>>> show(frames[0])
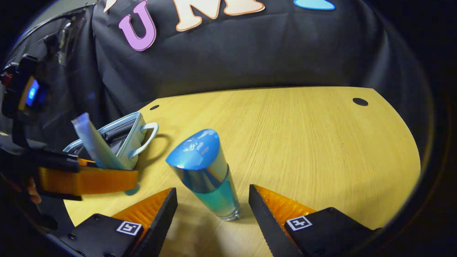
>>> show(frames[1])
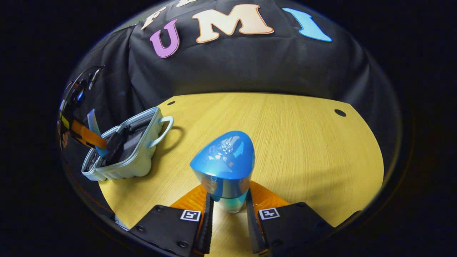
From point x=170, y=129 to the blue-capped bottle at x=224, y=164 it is 15.5 inches.
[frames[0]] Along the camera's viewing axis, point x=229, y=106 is 19.6 inches out.
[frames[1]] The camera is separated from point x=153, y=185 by 8.0 inches.
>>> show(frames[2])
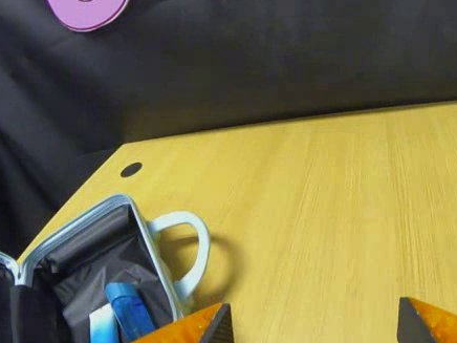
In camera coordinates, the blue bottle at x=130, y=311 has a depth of 13.9 inches.
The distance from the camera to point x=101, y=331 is 14.1 inches.
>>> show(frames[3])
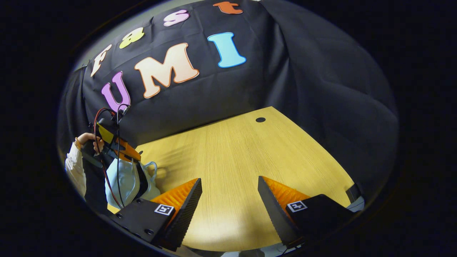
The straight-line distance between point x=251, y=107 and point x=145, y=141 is 34.6 inches.
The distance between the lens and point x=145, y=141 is 30.2 inches.
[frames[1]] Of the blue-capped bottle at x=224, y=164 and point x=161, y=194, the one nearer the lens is the blue-capped bottle at x=224, y=164.
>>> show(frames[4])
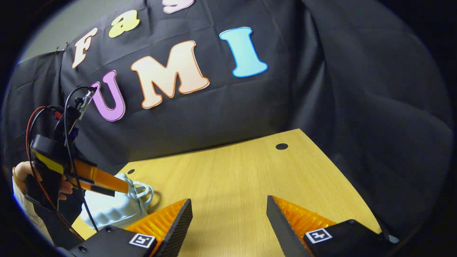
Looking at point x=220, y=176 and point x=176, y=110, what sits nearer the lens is point x=220, y=176.
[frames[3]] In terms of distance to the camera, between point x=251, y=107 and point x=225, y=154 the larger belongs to point x=251, y=107.
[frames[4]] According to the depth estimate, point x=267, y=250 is 8.7 inches from the camera.
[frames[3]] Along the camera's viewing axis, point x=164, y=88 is 22.5 inches out.
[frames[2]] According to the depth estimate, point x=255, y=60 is 24.5 inches from the camera.
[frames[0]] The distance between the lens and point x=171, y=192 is 5.1 inches.
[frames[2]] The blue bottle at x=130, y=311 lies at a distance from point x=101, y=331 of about 2.5 inches.
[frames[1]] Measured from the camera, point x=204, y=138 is 12.4 inches away.
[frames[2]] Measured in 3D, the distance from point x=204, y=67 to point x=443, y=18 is 18.6 inches.
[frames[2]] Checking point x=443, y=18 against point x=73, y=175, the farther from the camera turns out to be point x=73, y=175.
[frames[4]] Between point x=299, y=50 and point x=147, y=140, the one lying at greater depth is point x=147, y=140.
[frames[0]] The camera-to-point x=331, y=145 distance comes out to 9.2 inches.
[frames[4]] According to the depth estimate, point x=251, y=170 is 21.5 inches from the camera.
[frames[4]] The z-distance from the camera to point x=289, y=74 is 26.2 inches.
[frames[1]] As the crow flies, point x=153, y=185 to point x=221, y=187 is 9.6 inches.
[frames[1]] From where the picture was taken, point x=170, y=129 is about 15.4 inches away.
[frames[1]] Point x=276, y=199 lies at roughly 3.3 inches from the camera.
